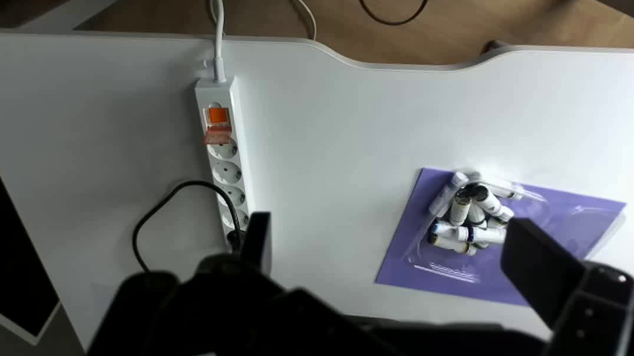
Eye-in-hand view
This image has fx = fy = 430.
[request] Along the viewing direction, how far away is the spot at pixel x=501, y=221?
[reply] Roughly 66.8 centimetres
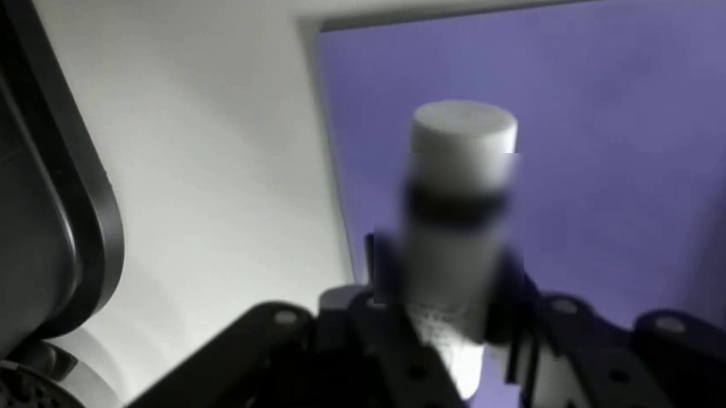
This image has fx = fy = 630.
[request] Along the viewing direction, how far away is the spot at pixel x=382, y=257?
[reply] Roughly 15.1 centimetres
